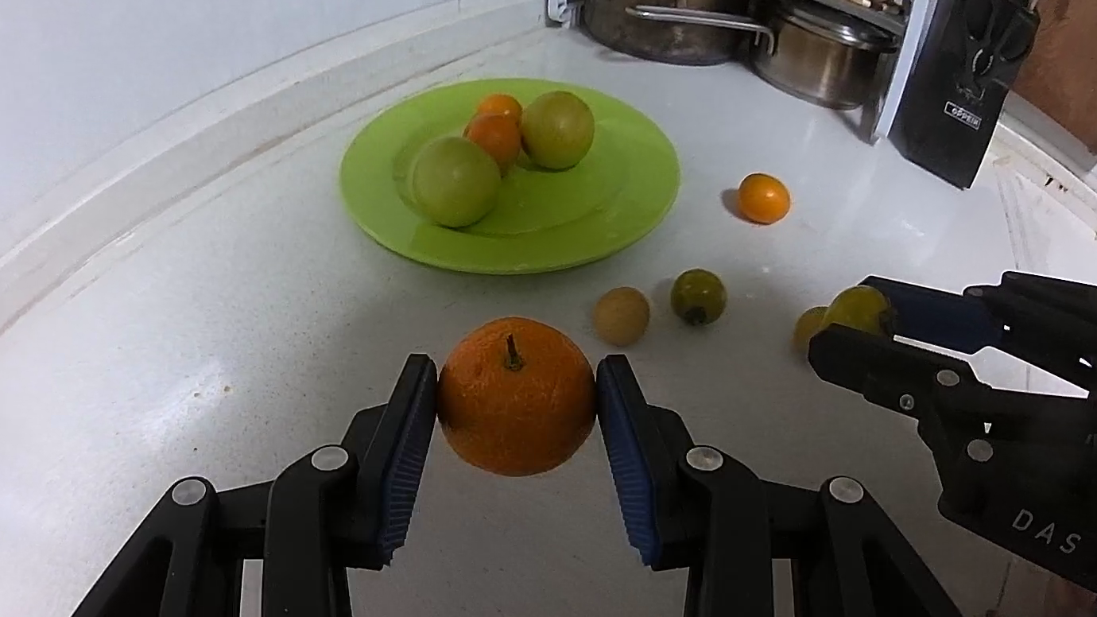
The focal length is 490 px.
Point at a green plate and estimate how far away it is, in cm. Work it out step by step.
Pixel: (601, 211)
Opposite edges: (338, 177), (680, 177)
Size in pixels = 680 - 338 = 342 px
Physical size ~ 21.4 cm
Depth = focal length * physical size / size in pixels = 490 * 21.4 / 342 = 30.7 cm
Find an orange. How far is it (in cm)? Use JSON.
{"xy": [517, 394], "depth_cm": 10.4}
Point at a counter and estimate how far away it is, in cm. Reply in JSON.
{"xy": [203, 339], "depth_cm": 22.2}
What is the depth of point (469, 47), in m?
0.484
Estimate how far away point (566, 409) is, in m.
0.106
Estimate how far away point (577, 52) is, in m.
0.500
